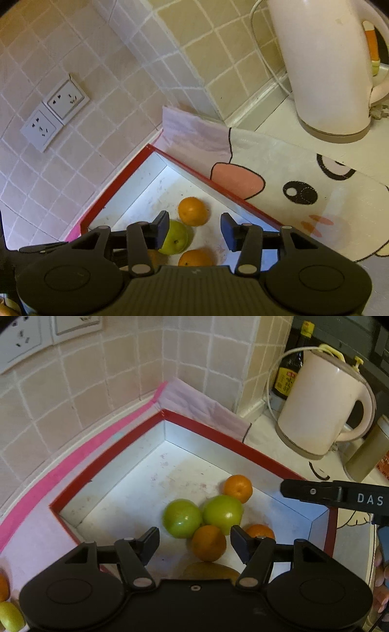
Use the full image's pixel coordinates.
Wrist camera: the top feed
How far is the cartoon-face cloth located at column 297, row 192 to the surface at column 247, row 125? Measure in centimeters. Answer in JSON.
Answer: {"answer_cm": 17.7}
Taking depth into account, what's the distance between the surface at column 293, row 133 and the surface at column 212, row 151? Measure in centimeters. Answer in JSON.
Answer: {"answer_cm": 15.5}
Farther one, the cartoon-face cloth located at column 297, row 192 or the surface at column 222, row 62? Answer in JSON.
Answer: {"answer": "surface at column 222, row 62"}
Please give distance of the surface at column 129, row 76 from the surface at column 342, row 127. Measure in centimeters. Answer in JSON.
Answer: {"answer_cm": 44.4}
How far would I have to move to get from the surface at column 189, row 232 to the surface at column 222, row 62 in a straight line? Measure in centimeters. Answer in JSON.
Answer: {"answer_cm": 27.8}
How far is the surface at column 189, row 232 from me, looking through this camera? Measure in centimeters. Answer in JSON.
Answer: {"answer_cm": 25.2}
